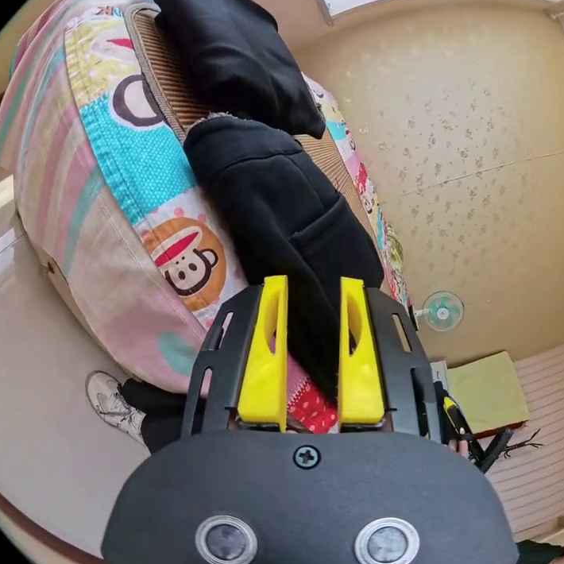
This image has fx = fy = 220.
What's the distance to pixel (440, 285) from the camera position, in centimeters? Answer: 177.3 centimeters
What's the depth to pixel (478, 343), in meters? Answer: 1.902 meters
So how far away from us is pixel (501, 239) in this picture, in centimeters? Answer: 129.8 centimeters
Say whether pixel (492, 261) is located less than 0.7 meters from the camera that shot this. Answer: no
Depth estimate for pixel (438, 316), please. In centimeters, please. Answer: 164.0 centimeters
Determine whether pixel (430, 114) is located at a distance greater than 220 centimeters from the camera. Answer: no
